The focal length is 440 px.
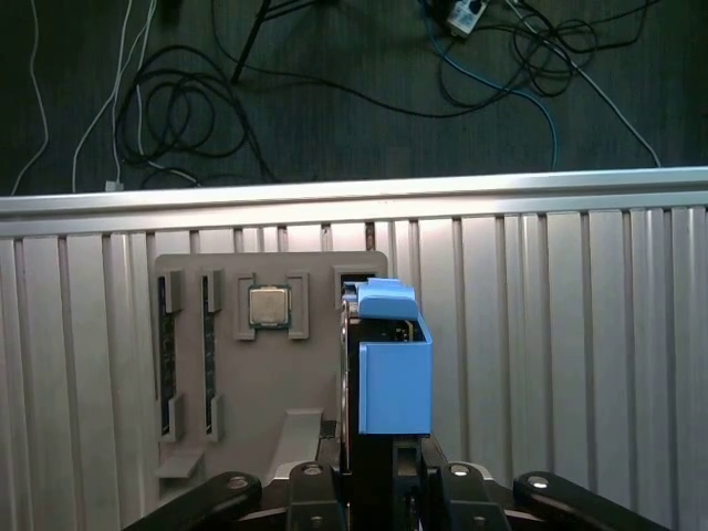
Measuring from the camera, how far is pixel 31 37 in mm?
1229

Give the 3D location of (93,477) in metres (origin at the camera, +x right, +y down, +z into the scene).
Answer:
(-0.241, 0.191, 0.400)

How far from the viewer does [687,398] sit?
410 millimetres

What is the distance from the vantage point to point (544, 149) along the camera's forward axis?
4.117ft

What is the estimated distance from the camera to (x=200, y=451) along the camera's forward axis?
389mm

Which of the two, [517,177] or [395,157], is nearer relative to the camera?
[517,177]

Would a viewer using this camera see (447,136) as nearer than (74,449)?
No

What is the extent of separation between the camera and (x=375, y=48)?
123.9 centimetres

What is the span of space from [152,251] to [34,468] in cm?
22.8

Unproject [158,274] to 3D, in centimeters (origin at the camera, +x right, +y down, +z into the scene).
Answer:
(-16.3, 0.3, 36.4)

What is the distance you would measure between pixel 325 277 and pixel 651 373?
0.320 meters

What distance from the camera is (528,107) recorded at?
125.0 centimetres

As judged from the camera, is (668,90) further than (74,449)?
Yes

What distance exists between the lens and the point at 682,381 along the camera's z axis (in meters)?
0.409

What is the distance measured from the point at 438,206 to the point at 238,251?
18.8 centimetres

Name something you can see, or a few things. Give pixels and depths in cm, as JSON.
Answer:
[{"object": "grey holder tray", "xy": [211, 377], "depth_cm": 38.3}, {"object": "processor chip", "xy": [268, 306], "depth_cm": 37.9}, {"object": "disk", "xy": [387, 371], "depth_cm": 11.4}]

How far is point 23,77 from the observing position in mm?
1231

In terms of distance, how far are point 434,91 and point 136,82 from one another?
0.848 meters
